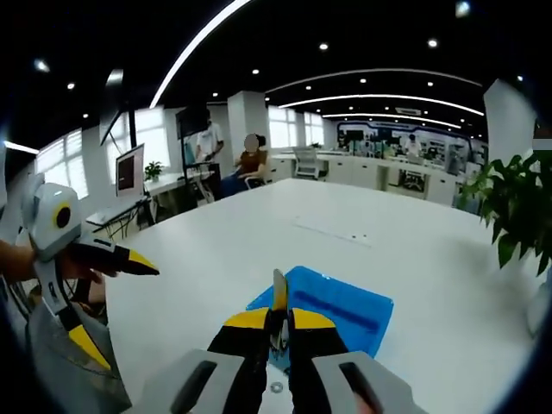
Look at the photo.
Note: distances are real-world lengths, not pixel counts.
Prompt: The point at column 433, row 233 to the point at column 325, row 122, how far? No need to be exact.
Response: 5.26 meters

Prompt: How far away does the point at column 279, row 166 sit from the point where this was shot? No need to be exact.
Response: 3.07 meters

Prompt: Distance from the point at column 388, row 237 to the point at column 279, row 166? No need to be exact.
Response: 2.81 meters

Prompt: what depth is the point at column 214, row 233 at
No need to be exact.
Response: 0.54 meters

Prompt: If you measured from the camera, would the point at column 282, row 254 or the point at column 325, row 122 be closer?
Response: the point at column 282, row 254

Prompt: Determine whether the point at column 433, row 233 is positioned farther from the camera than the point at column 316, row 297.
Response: yes

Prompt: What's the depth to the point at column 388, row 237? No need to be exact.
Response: 0.44 meters

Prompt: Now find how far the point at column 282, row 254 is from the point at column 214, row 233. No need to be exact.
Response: 0.25 meters

